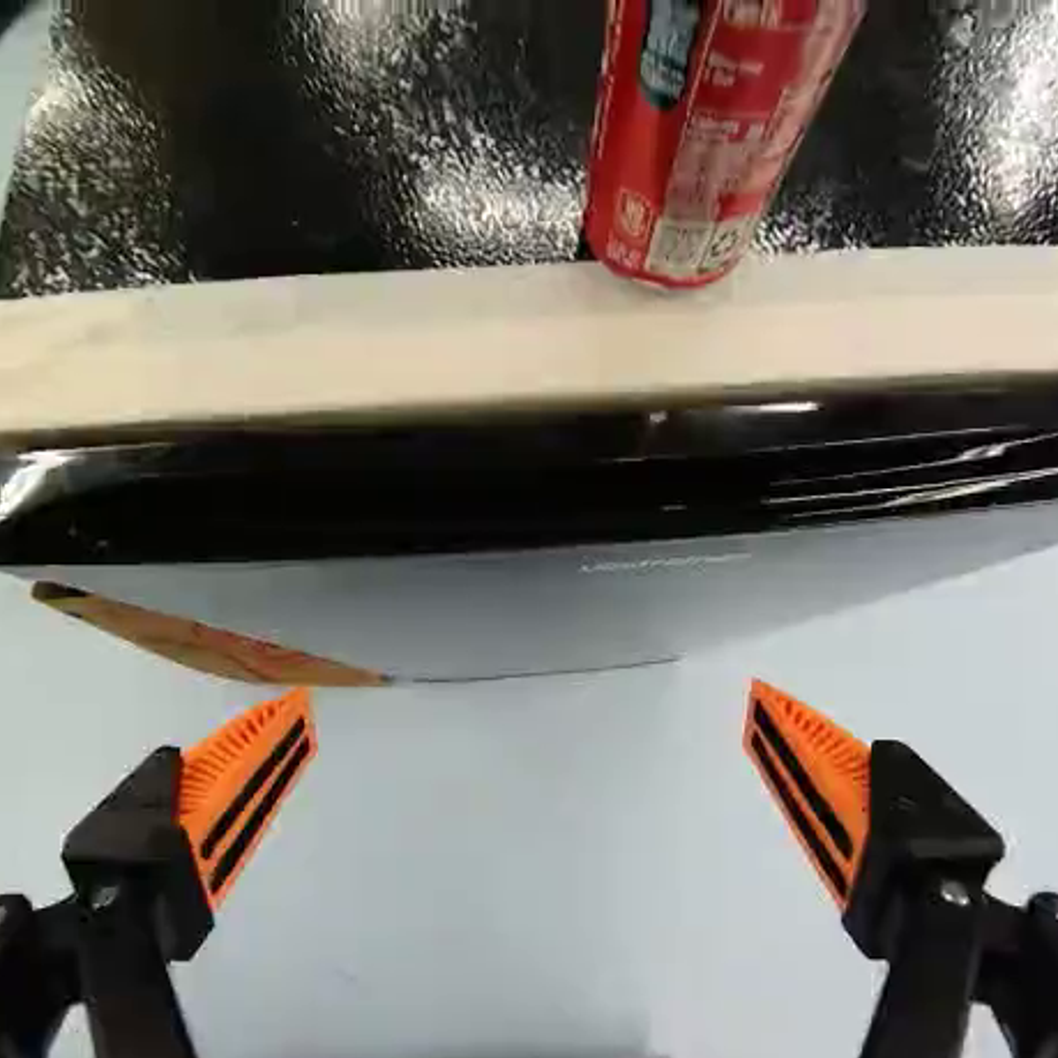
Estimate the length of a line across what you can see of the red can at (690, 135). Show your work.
Real size ≈ 5.4 cm
Endpoints: (595, 124), (796, 148)
Size in pixels = sqrt((796 - 595)^2 + (148 - 124)^2) = 202 px
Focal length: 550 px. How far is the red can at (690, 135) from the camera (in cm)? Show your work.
Depth = focal length * real size / size in pixels = 550 * 5.4 / 202 = 14.7 cm
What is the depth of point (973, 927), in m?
0.098
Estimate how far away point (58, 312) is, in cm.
17.9
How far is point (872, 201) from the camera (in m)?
0.198
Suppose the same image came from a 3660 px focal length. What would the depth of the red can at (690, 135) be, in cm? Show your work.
Depth = focal length * real size / size in pixels = 3660 * 5.4 / 202 = 97.8 cm
